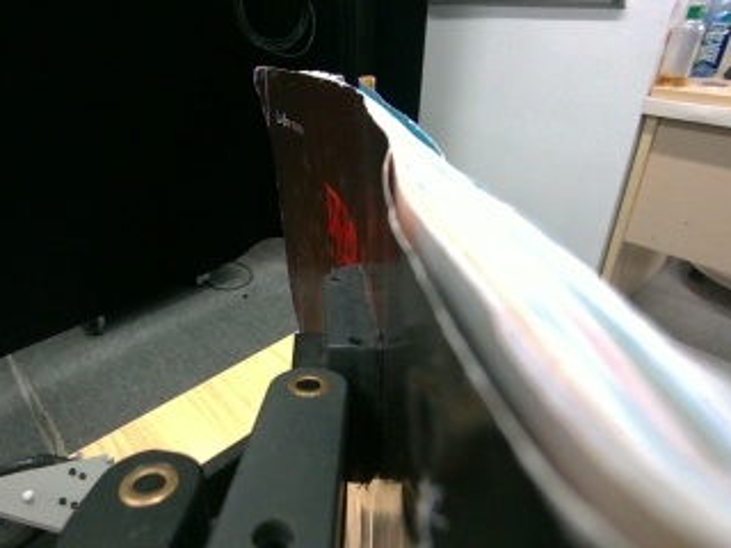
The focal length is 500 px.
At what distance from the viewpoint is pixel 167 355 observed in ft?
4.832

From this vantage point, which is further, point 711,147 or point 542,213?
point 542,213

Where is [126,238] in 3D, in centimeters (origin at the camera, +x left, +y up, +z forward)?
(69.2, 10.3, 138.9)

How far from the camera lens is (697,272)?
1.881 metres

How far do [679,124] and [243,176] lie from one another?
1.206 m

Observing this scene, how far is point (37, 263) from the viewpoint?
123.4cm

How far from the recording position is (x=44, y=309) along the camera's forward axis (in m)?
1.301

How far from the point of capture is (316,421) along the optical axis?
0.217ft

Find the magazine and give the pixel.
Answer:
[334,218]

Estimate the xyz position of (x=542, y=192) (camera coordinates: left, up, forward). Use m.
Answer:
(-0.532, 0.245, 1.542)

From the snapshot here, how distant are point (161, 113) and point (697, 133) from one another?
1.342m

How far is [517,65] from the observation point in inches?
56.77

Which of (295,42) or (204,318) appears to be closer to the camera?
(295,42)

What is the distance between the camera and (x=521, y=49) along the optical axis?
4.639ft

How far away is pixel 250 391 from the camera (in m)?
0.552

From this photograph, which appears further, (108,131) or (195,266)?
(195,266)

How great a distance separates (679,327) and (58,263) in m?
1.848

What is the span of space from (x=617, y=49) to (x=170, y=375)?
1.464m
